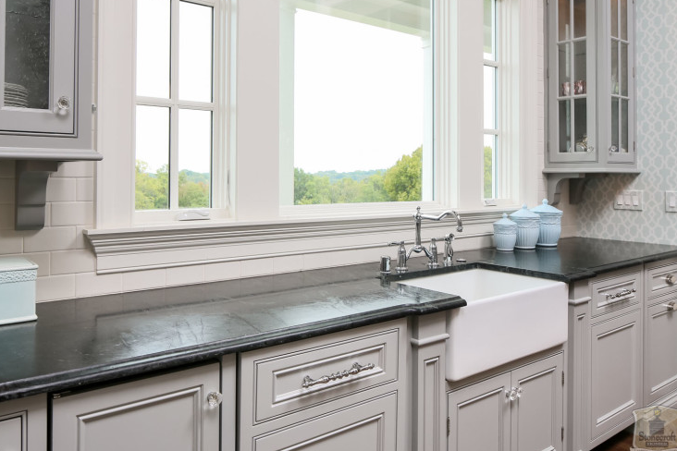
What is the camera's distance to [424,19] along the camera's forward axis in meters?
3.15

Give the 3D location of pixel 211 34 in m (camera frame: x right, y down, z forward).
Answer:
(-0.51, -0.77, 2.27)

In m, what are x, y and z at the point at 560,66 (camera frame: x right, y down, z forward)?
(1.39, -1.00, 3.52)

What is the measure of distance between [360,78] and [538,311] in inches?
57.3

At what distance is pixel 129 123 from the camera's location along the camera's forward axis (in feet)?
6.44

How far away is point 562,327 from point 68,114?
1.98m

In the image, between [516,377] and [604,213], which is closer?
[516,377]

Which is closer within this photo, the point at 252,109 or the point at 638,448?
the point at 252,109

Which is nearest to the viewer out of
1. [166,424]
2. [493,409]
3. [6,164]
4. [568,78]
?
[166,424]

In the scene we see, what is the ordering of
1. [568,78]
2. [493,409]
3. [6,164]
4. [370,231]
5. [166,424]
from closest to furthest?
[166,424]
[6,164]
[493,409]
[370,231]
[568,78]

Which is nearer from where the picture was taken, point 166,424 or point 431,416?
point 166,424

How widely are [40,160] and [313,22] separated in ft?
5.00

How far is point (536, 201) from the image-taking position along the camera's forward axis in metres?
3.58

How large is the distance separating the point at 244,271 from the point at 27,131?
1029 millimetres

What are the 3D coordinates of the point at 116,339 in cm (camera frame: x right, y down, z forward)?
(-55, 28, 139)

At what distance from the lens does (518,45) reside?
3471 millimetres

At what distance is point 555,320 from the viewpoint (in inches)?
90.2

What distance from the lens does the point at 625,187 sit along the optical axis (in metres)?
3.66

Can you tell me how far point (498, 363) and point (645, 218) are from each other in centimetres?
211

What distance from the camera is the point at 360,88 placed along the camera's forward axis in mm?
2885

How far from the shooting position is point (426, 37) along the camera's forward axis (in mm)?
3167

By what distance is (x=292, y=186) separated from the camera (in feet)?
8.42

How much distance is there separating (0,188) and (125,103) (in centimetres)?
49
